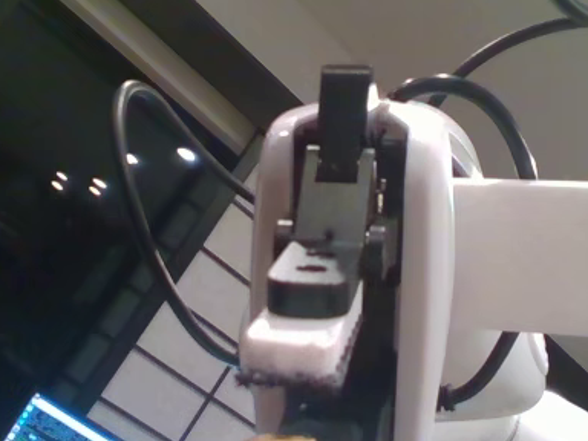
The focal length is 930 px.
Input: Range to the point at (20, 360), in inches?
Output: approximately 105.5in
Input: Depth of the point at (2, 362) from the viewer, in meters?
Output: approximately 2.654m
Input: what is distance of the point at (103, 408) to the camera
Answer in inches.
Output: approximately 97.7in
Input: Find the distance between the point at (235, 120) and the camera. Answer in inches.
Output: approximately 116.4in
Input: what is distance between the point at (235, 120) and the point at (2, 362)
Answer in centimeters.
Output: approximately 100.8cm
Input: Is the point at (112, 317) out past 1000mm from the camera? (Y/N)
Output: Y
